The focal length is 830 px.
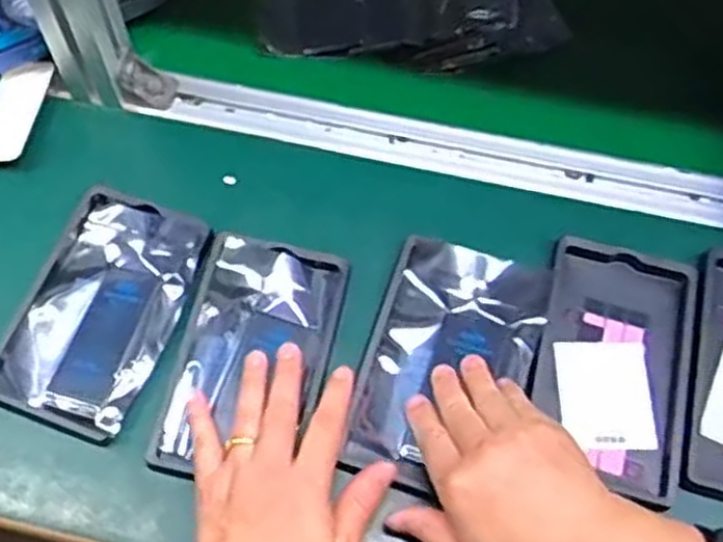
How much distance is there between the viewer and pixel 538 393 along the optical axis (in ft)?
1.73

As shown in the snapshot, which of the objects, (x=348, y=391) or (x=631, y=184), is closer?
(x=348, y=391)

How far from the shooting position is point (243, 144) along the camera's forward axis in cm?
60.6

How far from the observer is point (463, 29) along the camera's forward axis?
630 mm

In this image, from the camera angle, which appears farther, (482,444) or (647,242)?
(647,242)

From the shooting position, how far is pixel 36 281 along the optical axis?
1.755ft

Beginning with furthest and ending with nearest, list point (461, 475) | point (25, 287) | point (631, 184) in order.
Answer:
point (631, 184)
point (25, 287)
point (461, 475)

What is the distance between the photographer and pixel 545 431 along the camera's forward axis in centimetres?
44.3

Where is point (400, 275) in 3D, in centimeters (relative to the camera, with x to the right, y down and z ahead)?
(2.5, 0.3, 54.3)

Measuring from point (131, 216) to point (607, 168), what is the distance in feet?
1.10

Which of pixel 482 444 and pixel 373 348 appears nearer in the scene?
pixel 482 444

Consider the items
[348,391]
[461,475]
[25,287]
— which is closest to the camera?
[461,475]

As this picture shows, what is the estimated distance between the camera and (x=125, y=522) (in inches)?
18.91

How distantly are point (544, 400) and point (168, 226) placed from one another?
268 millimetres

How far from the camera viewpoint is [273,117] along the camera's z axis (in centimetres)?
61.5

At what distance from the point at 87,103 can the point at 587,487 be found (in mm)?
433

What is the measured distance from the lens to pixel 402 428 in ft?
1.67

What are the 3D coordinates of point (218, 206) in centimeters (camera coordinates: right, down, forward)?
(-10.2, -4.6, 58.8)

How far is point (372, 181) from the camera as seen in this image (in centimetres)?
58.8

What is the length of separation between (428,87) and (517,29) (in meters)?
0.09

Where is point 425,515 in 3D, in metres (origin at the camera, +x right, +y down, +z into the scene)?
(0.035, 0.134, 0.456)

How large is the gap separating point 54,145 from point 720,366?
473 millimetres

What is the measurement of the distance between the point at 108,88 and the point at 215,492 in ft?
1.00
